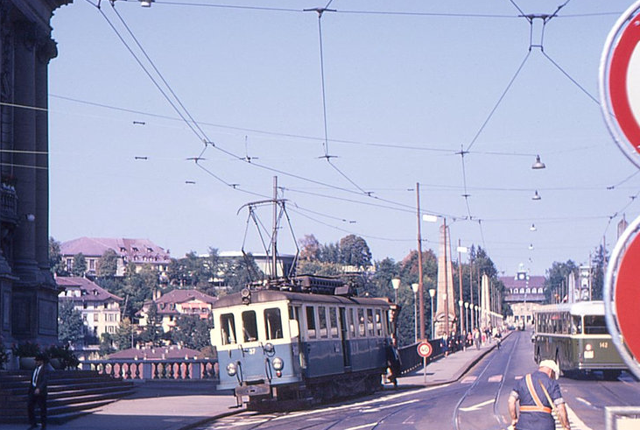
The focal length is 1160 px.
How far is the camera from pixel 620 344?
3720 millimetres

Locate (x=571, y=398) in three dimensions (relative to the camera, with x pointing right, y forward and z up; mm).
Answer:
(7587, 35728, -5568)

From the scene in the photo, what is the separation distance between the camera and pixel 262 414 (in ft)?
109

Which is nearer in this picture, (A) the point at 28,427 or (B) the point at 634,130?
(B) the point at 634,130

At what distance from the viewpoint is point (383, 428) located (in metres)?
25.7

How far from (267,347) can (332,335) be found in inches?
151

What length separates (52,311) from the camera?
46.9 meters

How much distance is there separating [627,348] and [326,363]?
31.4 metres

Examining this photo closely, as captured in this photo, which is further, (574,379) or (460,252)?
(460,252)

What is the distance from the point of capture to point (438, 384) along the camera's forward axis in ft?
163

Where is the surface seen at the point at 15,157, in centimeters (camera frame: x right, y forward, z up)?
(-1172, 4418, 223)

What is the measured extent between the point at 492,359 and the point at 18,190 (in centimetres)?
4220

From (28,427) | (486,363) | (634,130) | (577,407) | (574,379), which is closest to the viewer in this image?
(634,130)

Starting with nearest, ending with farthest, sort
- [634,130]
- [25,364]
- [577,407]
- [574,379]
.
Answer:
[634,130]
[577,407]
[25,364]
[574,379]

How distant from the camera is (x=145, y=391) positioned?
43.6m

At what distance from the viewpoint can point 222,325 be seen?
33.5 metres

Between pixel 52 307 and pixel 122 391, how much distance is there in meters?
9.33

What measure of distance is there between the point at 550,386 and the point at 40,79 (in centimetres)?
3705

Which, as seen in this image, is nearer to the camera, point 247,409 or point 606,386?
point 247,409

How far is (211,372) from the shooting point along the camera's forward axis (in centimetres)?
5297

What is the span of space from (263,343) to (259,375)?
36.6 inches

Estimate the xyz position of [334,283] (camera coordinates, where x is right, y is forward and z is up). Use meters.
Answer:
(0.47, 37.15, -2.18)

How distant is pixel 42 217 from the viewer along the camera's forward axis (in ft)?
150
